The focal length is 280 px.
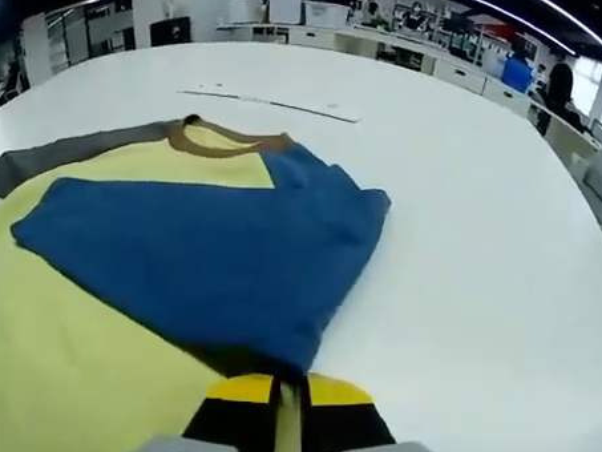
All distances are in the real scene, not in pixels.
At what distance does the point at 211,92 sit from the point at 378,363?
1.423 feet

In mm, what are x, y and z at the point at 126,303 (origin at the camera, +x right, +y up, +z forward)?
(-98, -43, 132)

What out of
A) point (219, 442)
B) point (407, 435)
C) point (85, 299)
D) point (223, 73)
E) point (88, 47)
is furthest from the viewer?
point (88, 47)

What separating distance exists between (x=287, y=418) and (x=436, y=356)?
88 millimetres

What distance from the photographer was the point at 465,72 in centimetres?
158.0

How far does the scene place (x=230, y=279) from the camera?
0.489ft

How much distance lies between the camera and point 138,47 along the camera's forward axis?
7.151 ft

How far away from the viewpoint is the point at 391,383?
120mm

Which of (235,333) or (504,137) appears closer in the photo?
(235,333)

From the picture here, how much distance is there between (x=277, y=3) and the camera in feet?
5.741

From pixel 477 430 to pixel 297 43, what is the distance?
2393 mm

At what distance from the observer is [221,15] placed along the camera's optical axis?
207.2 centimetres

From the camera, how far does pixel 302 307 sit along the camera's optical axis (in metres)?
0.140

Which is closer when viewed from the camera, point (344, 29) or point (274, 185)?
point (274, 185)

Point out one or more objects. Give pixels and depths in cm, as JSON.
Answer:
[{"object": "blue sleeve", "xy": [210, 254], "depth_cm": 16.1}, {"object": "thin pale strip", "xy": [270, 101], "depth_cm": 37.2}, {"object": "collar", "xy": [230, 141], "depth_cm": 26.9}]

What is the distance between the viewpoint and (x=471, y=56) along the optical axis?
12.656ft

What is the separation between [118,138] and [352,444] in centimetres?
35.2

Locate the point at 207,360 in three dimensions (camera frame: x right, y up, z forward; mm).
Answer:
(-44, -65, 119)
